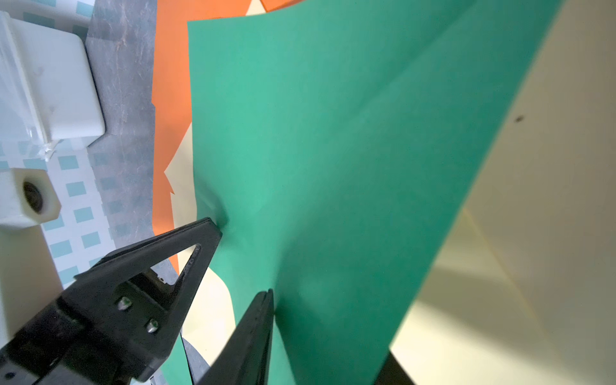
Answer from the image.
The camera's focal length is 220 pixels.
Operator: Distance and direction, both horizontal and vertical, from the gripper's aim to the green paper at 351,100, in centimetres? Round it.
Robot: 2 centimetres right; 8 centimetres up
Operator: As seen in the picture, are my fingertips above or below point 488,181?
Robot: below
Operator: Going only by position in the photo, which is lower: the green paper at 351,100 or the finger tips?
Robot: the finger tips
